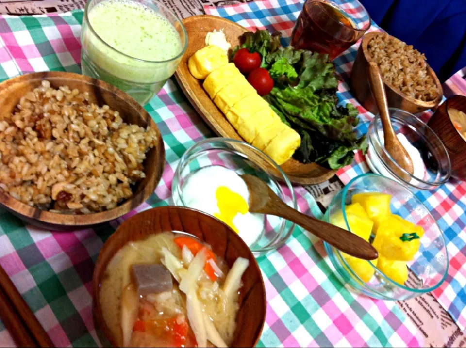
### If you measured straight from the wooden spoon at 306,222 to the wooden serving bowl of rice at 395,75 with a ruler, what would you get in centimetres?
25.9 cm

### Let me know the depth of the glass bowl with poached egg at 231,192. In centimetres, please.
41.8 cm

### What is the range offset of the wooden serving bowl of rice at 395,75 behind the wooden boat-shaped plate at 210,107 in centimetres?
9.1 cm

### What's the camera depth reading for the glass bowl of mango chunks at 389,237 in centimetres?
43.5 cm

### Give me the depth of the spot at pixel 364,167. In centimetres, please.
53.4 cm

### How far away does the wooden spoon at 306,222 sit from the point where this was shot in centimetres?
40.3 cm

